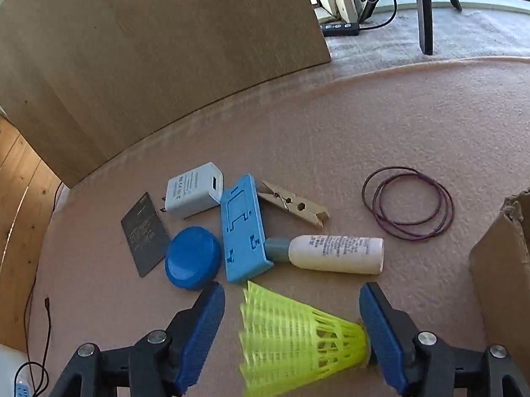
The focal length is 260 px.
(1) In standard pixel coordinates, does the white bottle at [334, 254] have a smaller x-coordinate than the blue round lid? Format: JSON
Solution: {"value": "no"}
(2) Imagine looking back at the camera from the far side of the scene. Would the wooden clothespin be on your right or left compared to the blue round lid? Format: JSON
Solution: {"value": "left"}
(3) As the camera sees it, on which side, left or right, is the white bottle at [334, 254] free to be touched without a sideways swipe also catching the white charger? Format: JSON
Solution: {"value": "right"}
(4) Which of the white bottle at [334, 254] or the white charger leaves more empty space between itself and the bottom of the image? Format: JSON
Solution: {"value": "the white charger"}
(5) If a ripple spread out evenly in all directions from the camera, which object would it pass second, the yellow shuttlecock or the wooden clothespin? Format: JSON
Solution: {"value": "the wooden clothespin"}
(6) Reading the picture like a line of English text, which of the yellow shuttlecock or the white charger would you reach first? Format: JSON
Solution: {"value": "the white charger"}
